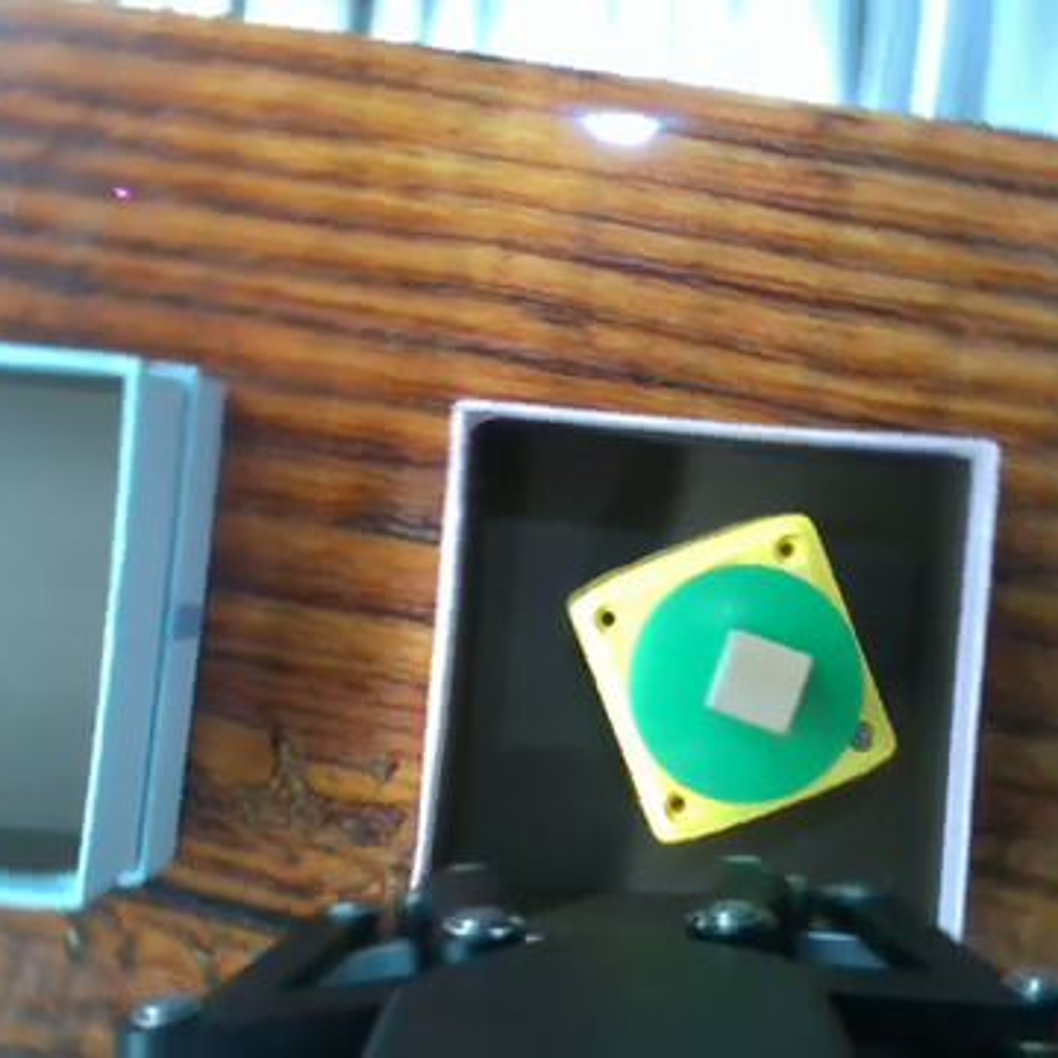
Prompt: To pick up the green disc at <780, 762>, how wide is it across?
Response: 6.2cm.

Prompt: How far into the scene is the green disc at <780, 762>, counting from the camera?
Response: 34.8cm.

